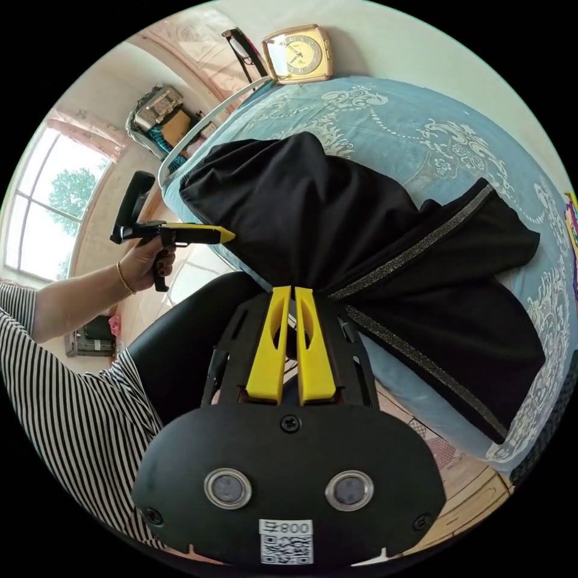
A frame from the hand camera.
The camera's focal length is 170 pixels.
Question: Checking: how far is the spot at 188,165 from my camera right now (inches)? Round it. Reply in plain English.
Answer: 18 inches, roughly.

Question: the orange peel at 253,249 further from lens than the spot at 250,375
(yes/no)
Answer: I'd need a view that shows the orange peel, and this one doesn't.

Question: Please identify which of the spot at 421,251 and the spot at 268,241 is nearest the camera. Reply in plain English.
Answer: The spot at 421,251 is in front.

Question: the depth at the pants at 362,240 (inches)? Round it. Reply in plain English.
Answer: Around 7 inches.

